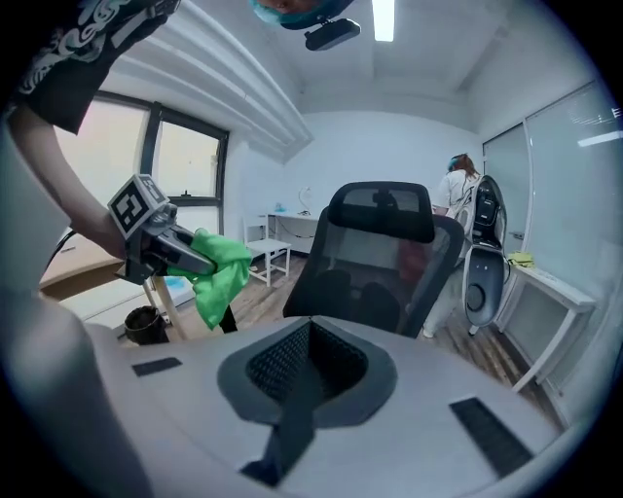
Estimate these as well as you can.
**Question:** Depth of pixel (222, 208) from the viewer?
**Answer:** It's 176.1 centimetres away.

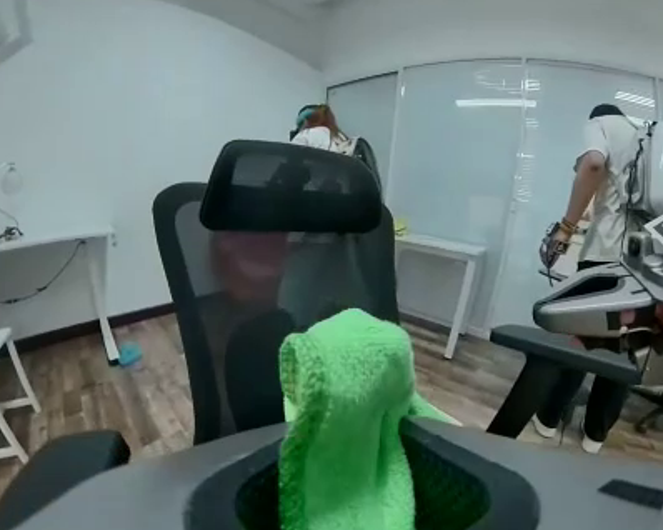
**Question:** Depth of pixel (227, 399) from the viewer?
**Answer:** It's 39.6 centimetres away.

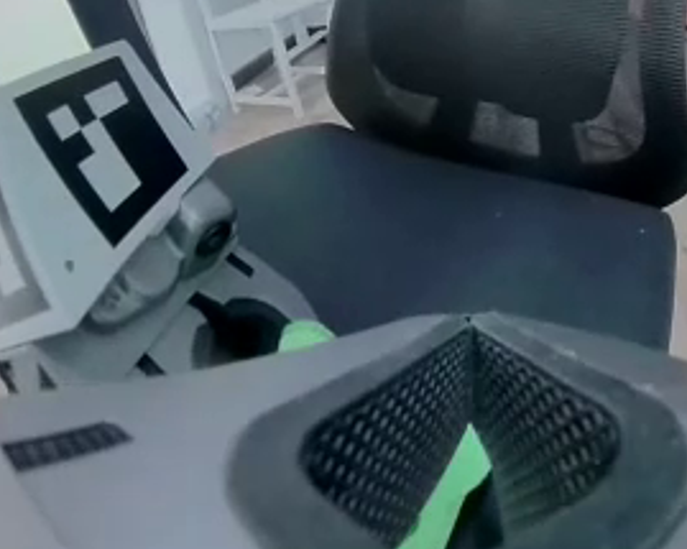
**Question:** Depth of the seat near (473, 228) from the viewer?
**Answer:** It's 32.6 centimetres away.

